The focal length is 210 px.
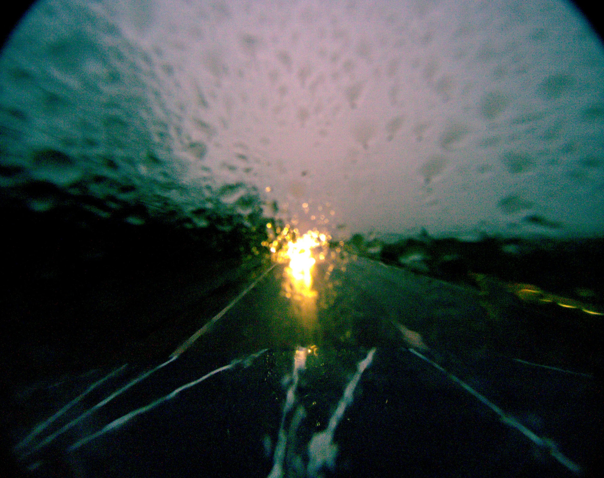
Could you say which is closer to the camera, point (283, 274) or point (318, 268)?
point (283, 274)

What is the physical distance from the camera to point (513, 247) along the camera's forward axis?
4083 centimetres

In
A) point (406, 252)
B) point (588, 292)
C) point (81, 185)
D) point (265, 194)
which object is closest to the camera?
point (81, 185)

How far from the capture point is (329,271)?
35.3 ft

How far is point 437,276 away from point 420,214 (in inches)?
382

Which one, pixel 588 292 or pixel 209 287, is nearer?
pixel 209 287

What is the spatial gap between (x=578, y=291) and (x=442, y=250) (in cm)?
2955

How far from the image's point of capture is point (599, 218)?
1.57m

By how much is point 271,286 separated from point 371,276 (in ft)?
14.8

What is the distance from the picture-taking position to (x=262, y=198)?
3779 centimetres

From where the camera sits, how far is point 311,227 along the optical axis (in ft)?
8.52

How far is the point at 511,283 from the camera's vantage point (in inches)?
445

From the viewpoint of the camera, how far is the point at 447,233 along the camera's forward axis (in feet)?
7.48

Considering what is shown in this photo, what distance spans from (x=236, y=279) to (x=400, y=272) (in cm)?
847

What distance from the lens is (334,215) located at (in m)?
2.57

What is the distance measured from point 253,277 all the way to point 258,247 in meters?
26.2

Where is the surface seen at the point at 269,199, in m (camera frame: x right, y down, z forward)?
(-6.25, -7.86, 39.83)

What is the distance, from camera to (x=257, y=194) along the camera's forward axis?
3785cm

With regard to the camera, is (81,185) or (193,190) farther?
(193,190)

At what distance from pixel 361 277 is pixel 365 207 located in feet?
24.1

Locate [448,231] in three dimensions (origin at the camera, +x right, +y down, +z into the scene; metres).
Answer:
(1.54, -0.10, 2.25)

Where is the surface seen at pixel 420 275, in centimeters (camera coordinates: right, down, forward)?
(587, 167, 1059)

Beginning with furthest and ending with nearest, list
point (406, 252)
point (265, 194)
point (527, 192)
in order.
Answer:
point (265, 194) → point (406, 252) → point (527, 192)
